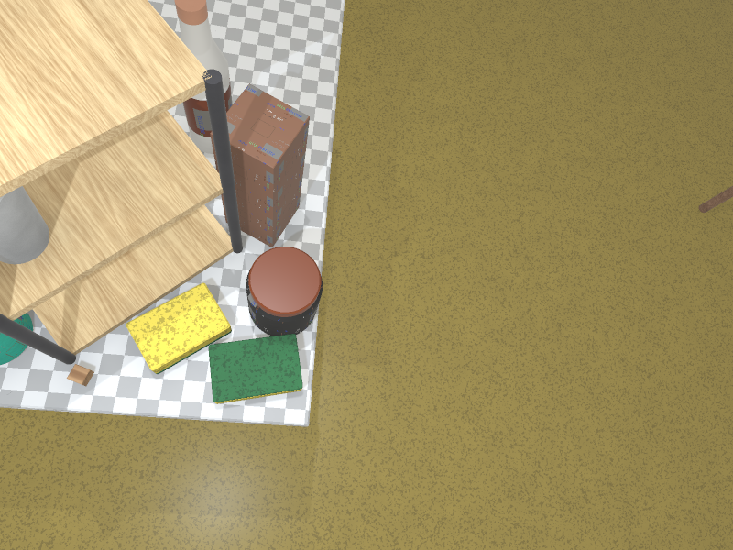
Query: How far does the sponge at (255, 368) lie from the point of view of this shot? Don't use digits.
Result: six hundred eleven millimetres
Query: What's the depth to pixel (148, 351)? Don't use digits.
Result: five hundred ninety-three millimetres
Query: I'd like the distance from the camera to the jar at (283, 291). Don't use digits.
Result: five hundred sixty-five millimetres
Query: Tell me the distance between the jar at (283, 291) and the sponge at (255, 368). Don't use digits.
Result: one hundred nine millimetres
Query: 1400 millimetres: is the cube at (81, 375) farther than that from the camera?
Result: no
